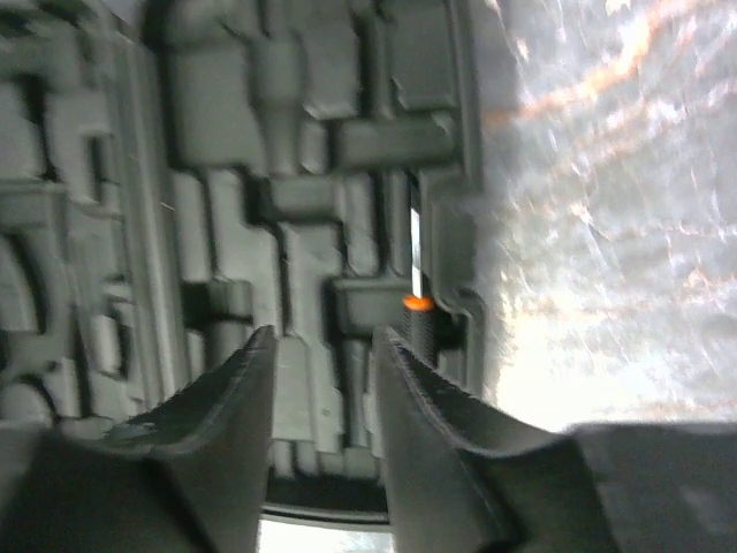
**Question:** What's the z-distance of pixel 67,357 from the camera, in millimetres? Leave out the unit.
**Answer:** 262

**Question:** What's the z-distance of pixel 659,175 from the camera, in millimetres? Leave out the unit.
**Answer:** 208

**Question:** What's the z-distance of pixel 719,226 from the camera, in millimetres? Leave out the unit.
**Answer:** 207

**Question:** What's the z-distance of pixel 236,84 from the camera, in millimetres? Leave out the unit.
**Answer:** 220

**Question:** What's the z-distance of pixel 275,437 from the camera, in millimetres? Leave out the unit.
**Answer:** 249

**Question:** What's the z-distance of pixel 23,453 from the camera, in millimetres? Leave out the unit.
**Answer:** 31

